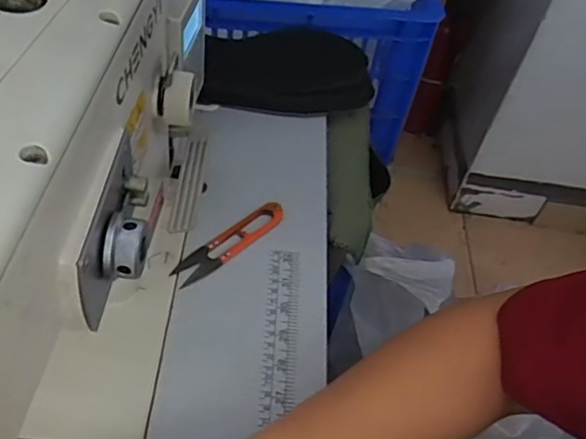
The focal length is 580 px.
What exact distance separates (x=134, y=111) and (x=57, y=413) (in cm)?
20.9

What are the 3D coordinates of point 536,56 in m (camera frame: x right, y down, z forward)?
(0.537, -0.361, 1.282)

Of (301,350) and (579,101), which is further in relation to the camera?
(579,101)

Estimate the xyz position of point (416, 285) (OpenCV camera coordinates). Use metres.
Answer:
(0.206, 0.111, 0.969)

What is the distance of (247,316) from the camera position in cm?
46.8

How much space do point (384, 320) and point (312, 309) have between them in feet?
2.095

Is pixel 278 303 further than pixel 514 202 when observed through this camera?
No

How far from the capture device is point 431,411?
36.4 centimetres

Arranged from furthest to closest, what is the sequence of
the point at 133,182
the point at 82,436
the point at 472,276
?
1. the point at 472,276
2. the point at 82,436
3. the point at 133,182

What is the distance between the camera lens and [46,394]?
0.394 m

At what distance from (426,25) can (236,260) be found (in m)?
0.408

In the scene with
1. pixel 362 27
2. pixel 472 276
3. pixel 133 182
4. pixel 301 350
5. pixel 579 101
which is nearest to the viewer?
pixel 133 182

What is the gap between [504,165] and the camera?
1.540 meters

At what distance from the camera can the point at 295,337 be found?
0.460 metres

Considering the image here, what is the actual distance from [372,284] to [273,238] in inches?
23.96

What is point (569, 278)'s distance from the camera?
0.376m

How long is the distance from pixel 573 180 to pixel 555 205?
0.092 m

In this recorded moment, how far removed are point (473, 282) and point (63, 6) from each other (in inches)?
54.86

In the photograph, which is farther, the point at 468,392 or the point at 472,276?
the point at 472,276

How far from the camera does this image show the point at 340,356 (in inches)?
43.66

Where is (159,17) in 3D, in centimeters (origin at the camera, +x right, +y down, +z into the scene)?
(-9.2, -14.0, 40.2)

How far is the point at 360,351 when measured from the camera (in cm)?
109.7

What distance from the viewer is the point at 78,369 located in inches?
16.36
